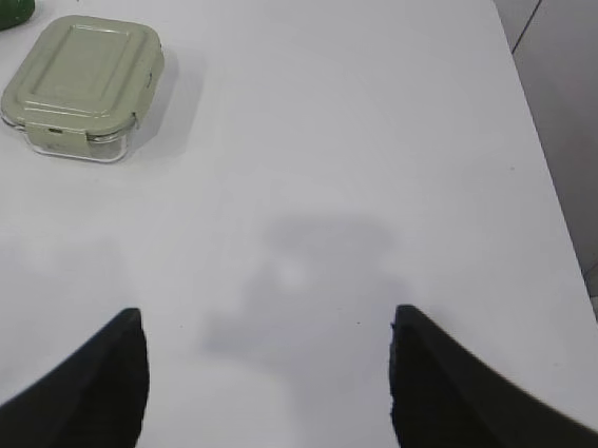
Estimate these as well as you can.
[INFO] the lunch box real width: 4 inches.
